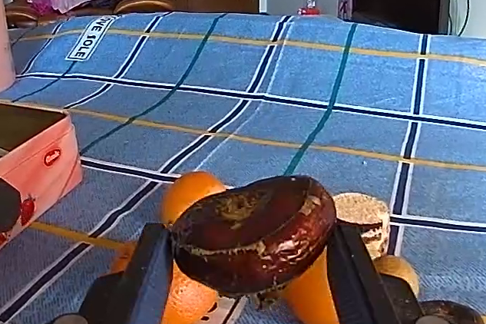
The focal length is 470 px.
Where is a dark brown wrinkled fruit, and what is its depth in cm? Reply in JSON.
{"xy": [253, 235], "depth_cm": 10.5}
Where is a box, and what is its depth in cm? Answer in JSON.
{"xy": [34, 154], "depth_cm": 26.2}
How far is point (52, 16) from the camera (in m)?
3.232
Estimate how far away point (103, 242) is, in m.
0.243
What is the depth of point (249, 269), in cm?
10.1
